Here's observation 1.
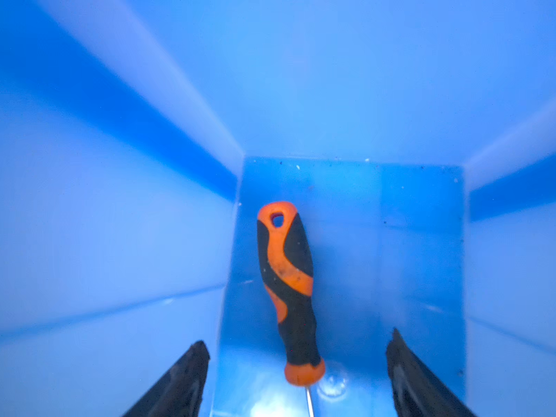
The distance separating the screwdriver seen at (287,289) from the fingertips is 2.6 cm.
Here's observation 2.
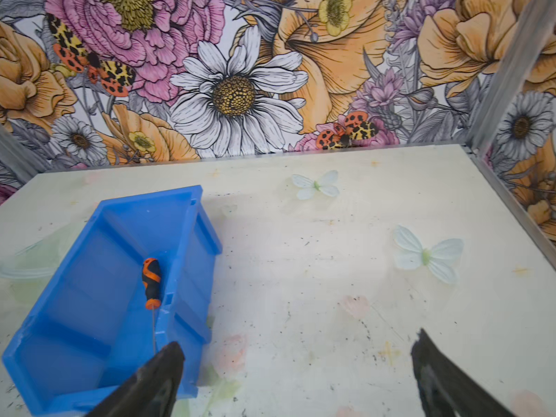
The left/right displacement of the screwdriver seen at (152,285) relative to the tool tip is 21.6 cm to the left.
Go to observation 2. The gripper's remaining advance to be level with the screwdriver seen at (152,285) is 21.2 cm.
